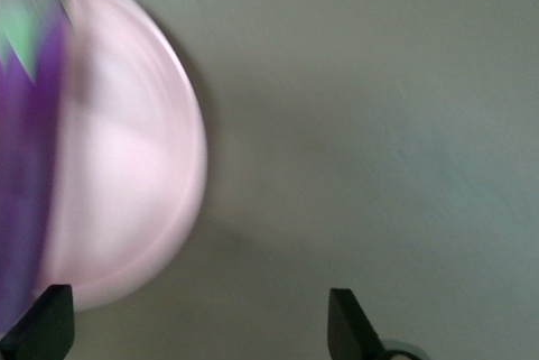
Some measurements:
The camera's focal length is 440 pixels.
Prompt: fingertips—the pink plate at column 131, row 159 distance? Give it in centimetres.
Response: Roughly 12.2 cm.

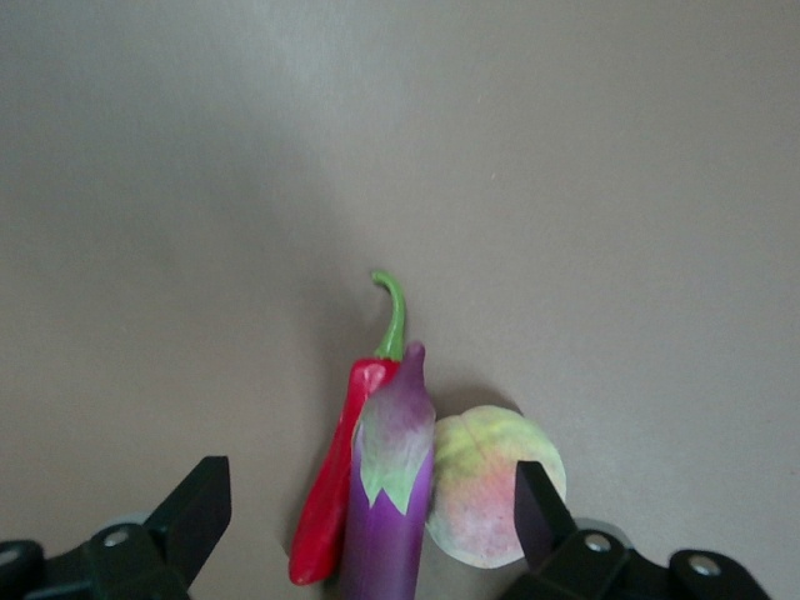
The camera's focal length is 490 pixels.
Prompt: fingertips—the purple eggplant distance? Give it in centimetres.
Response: Roughly 2.7 cm.

